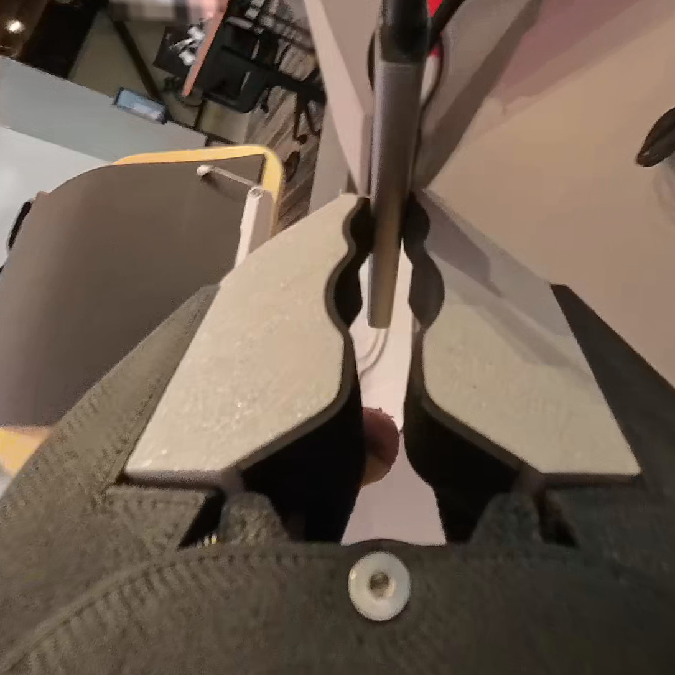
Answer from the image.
Looking at the grey hub @ <392, 157> and the spot at <642, 71>, the one further back is the spot at <642, 71>.
Looking at the spot at <372, 380> and the spot at <372, 270>, the one further back is the spot at <372, 380>.
Looking at the spot at <278, 251> and the spot at <387, 314>, the one further back is the spot at <387, 314>.
The range from the camera to the spot at <557, 249> is 35.8 cm.
The camera is separated from the spot at <629, 51> by 31.8 cm.
